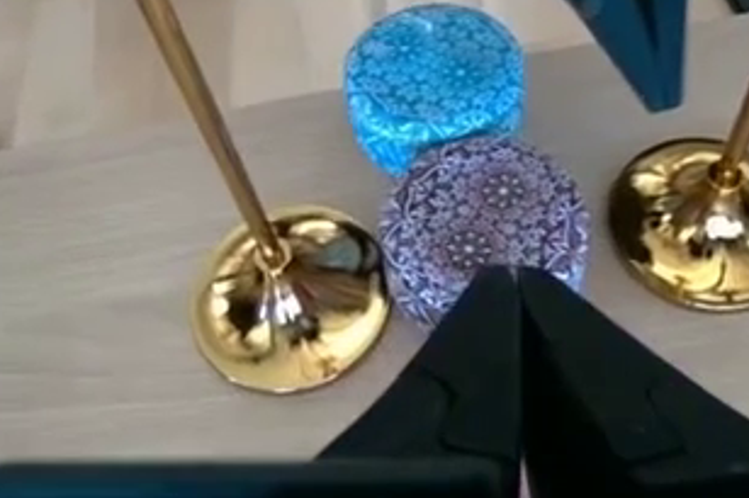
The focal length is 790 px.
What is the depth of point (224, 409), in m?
0.243
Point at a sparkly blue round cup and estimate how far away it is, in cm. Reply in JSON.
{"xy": [436, 64], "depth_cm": 26.7}
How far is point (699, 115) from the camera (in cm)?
29.8
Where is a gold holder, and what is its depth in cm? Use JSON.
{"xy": [706, 217], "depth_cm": 25.7}
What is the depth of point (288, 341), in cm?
24.7
